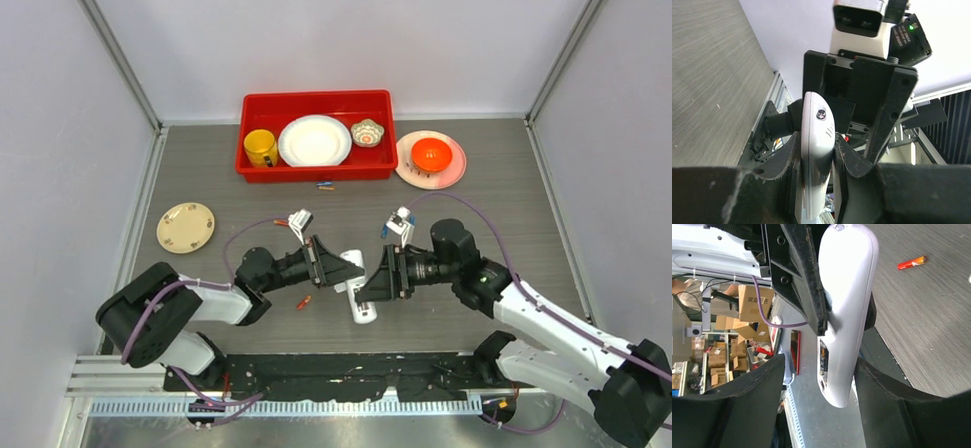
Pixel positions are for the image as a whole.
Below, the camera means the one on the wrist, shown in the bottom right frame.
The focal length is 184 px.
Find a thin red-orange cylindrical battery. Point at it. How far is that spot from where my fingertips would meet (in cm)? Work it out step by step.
Where the fingertips would meet: pixel (818, 357), depth: about 14.9 cm
Thin red-orange cylindrical battery: pixel (912, 262), depth: about 26.2 cm
Ahead = object depth - fingertip depth = 26.2 - 14.9 = 11.3 cm
Right of the fingertips: about 13.2 cm
Down from the fingertips: about -12.4 cm
Distance = sqrt(ahead^2 + right^2 + down^2) = sqrt(11.3^2 + 13.2^2 + (-12.4)^2) = 21.3 cm
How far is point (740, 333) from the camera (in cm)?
295.8
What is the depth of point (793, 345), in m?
0.647
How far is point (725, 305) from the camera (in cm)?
131.0
